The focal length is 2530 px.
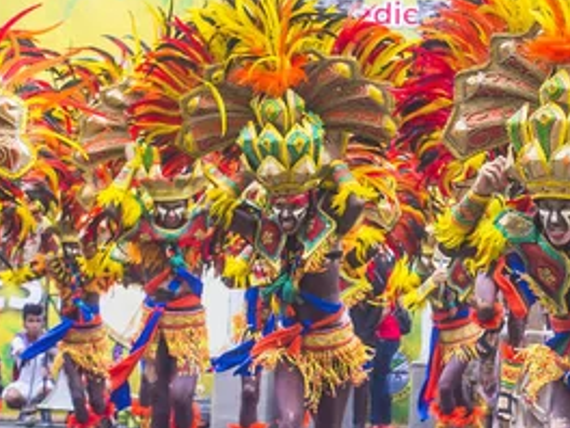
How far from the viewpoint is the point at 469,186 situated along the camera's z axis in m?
11.2

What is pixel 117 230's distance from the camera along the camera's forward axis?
16.9 m

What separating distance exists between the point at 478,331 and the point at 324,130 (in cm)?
530

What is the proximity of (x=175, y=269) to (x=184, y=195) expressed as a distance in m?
0.49

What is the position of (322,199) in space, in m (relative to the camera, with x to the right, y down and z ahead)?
(0.20, -0.08, 13.74)

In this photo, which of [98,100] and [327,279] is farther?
[98,100]

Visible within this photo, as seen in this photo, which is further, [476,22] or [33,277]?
[33,277]

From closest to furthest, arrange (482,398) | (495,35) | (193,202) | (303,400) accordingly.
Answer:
(495,35) < (303,400) < (193,202) < (482,398)

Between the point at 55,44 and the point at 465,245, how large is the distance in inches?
451

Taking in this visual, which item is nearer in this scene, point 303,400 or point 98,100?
point 303,400

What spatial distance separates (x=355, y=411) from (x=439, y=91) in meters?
8.41

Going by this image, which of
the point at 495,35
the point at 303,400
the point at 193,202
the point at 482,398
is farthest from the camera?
the point at 482,398

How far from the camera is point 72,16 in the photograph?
73.2 feet

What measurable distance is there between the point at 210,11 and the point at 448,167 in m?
2.61

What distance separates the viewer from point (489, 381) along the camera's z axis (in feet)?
64.4

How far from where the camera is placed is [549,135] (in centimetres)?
1038

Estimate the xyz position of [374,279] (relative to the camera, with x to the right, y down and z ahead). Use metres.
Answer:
(0.68, 0.50, 19.31)

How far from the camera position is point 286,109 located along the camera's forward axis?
1365cm

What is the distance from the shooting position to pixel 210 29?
1404 cm

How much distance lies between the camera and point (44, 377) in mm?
22673

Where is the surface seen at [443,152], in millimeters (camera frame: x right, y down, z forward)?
(775, -301, 12367)

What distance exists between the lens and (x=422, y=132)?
1266 cm

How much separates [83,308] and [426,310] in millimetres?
4119
